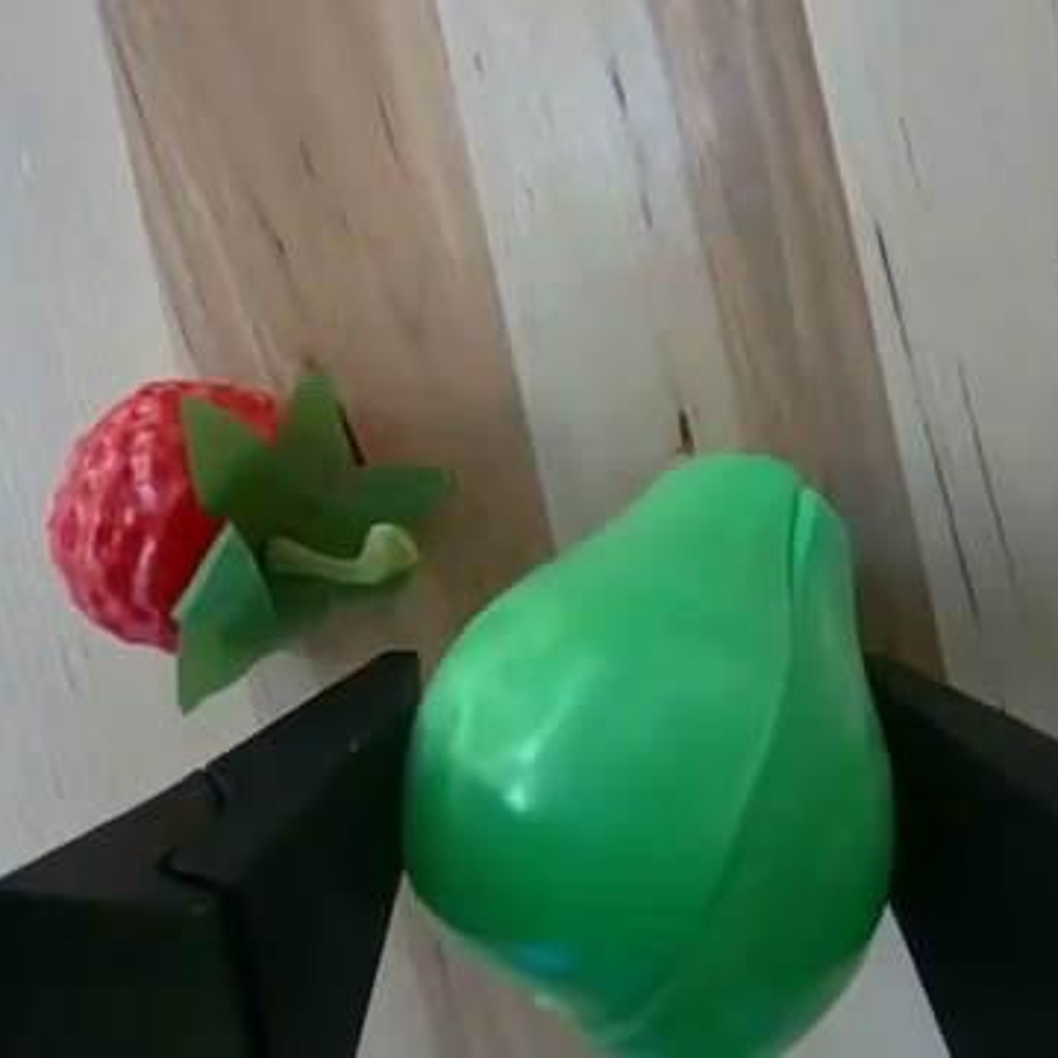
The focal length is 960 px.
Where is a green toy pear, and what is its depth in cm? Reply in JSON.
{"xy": [648, 753], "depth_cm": 7.5}
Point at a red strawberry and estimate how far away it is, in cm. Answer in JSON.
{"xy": [166, 515], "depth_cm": 9.6}
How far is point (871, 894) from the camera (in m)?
0.082
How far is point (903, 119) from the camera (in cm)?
11.1
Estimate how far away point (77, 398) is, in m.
0.126
